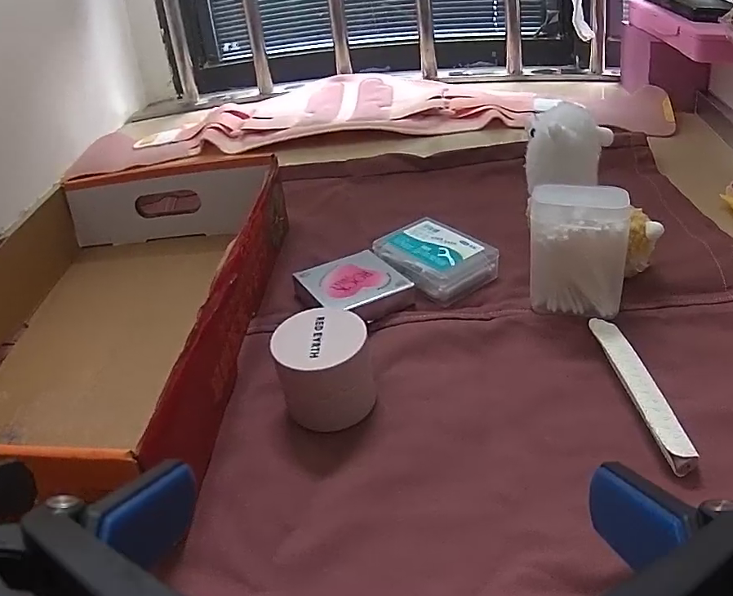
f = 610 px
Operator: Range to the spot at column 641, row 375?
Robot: approx. 329 millimeters
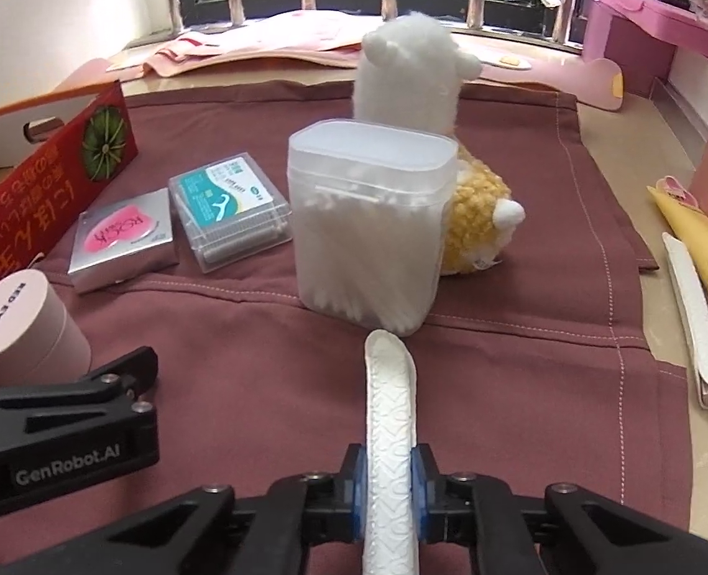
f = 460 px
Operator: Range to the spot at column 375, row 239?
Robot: approx. 181 millimeters
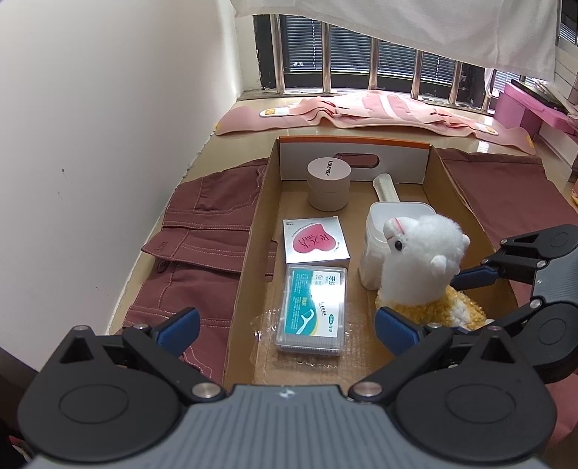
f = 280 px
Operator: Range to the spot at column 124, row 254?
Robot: approx. 302 millimeters
